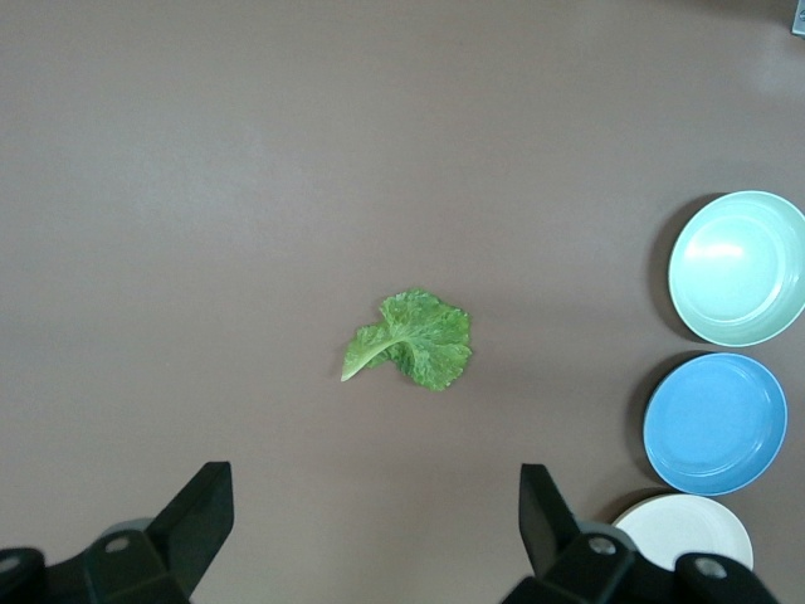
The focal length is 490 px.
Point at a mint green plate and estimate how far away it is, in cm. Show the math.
Position in the image: (736, 283)
Edge pixels: (737, 193), (737, 345)
Span in pixels = 345 - 193 = 152 px
Real span ≈ 19.7 cm
Distance from the camera = focal length * real span / span in pixels = 490 * 19.7 / 152 = 63.5 cm
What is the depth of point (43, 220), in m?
0.576
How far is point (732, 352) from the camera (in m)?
0.659
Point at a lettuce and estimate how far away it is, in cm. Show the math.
Position in the image: (420, 334)
Edge pixels: (356, 332), (469, 344)
Span in pixels = sqrt((469 - 356)^2 + (344 - 332)^2) = 114 px
Real span ≈ 14.3 cm
Distance from the camera = focal length * real span / span in pixels = 490 * 14.3 / 114 = 61.5 cm
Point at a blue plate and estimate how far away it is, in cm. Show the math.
Position in the image: (717, 415)
Edge pixels: (715, 354), (715, 495)
Span in pixels = 495 - 354 = 141 px
Real span ≈ 19.8 cm
Distance from the camera = focal length * real span / span in pixels = 490 * 19.8 / 141 = 68.8 cm
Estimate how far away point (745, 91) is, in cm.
61.2
